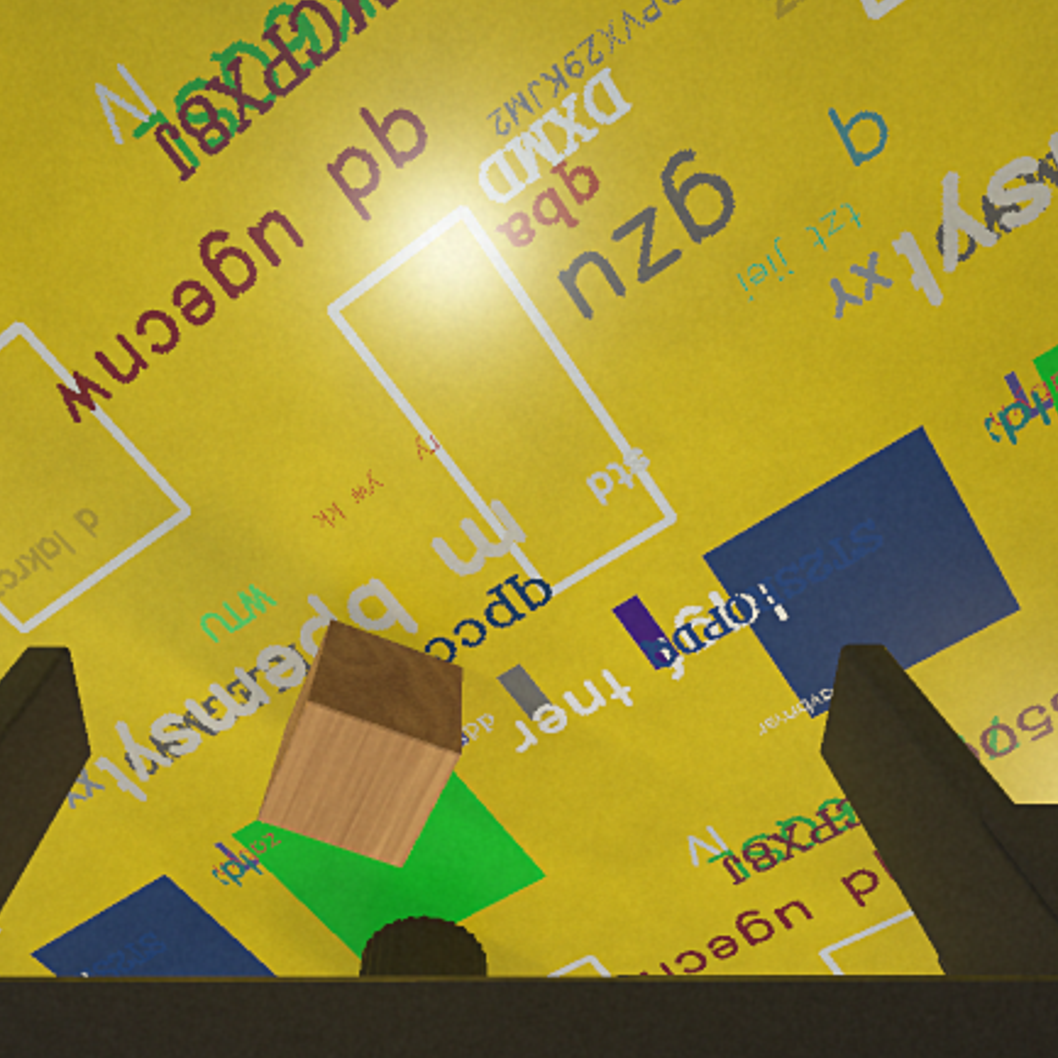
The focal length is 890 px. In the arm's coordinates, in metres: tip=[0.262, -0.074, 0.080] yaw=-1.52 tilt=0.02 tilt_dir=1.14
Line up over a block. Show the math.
Block: pixel (367, 746)
Going straight down, the gripper lands at: (459, 509)
Offset right in the image ~ -0.018 m
Offset up in the image ~ -0.035 m
Image right, in the arm's axes = (cos(yaw), sin(yaw)) = (cos(-1.52), sin(-1.52)) = (0.051, -0.999)
Image up, in the arm's axes = (-sin(yaw), cos(yaw)) = (0.999, 0.051)
Move = offset right * image right + offset up * image up = -0.018 * (0.051, -0.999) + (-0.035) * (0.999, 0.051) = (-0.036, 0.016) m
Goal = tip + move = (0.262, -0.074) + (-0.036, 0.016) = (0.226, -0.058) m
Length of the move = sqrt((-0.036)**2 + 0.016**2) = 0.039 m
Lined up already (within 0.02 m)? 0.039 >= 0.02, so no
